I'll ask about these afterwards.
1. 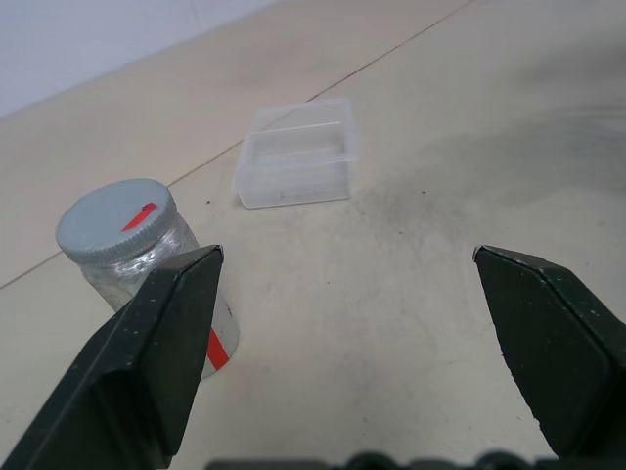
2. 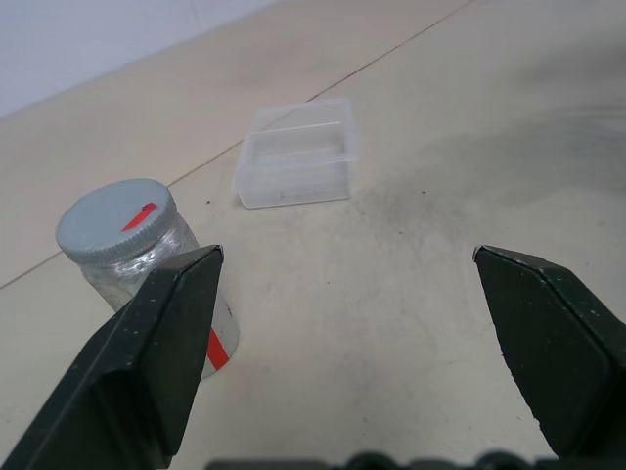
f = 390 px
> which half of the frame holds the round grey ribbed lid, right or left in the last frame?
left
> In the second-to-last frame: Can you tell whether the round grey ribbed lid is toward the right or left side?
left
